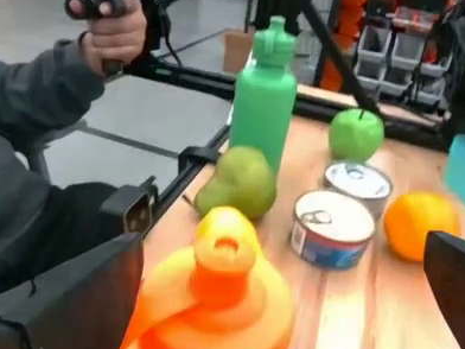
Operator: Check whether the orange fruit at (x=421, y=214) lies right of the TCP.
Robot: yes
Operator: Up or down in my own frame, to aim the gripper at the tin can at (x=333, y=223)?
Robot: down
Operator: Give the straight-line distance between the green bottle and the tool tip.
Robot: 34.7 cm
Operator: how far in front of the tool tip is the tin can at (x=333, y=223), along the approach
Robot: 24.7 cm
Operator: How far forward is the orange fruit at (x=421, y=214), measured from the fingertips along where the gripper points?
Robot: 25.3 cm
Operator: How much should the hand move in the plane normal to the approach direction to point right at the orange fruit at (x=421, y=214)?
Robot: right: 16.6 cm / down: 11.0 cm
